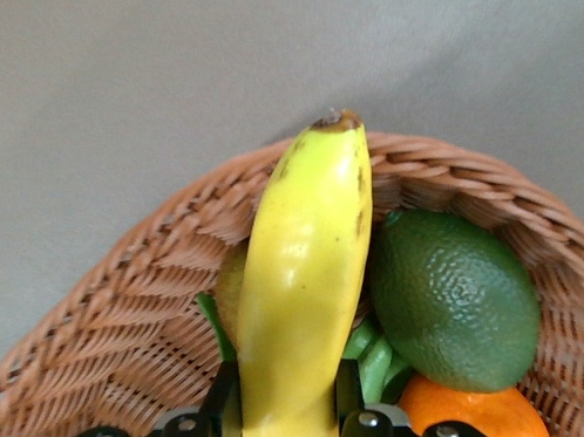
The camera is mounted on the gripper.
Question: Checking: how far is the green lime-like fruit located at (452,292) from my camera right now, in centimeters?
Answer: About 17.0 centimeters.

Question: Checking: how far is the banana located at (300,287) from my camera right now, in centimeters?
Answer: About 12.8 centimeters.

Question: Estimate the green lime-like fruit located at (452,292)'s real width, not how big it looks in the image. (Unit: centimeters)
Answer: About 6.8 centimeters.

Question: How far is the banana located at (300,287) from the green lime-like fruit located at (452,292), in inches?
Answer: About 2.7 inches.

